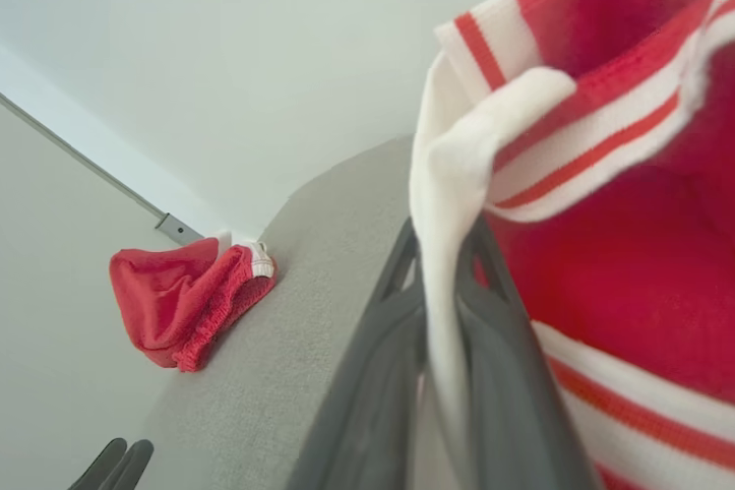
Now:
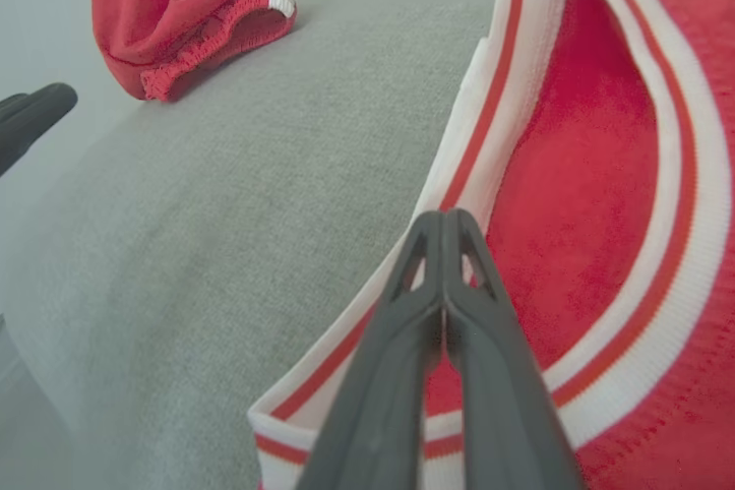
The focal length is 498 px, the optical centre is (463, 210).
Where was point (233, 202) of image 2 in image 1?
[263, 462]
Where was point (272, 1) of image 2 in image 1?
[255, 270]
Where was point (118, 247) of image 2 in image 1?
out of view
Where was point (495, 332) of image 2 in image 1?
on the gripper
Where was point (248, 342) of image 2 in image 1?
out of view
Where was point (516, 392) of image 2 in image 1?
on the gripper
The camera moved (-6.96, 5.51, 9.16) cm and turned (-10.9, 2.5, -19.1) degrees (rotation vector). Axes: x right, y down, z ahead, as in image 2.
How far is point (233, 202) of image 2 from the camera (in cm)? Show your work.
Same point in image 1: (263, 462)
Lens distortion: small
Corrected for the turn = (263, 462) rotated by (10.9, -2.5, 19.1) degrees = (197, 281)
Disparity in y = 281 − 202 = 79 px
Pixels from centre = 281 − 210 = 71 px
Depth = (focal length × move down − pixels from centre × move ahead) ÷ disparity = (498 × 5.51 − 71 × 9.16) ÷ 79 = (2743.98 − 650.36) ÷ 79 = 2093.62 ÷ 79 = 26.5 cm
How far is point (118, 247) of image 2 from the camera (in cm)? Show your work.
Same point in image 1: out of view, so can't triangulate
Depth by eye ≈ 29.0 cm
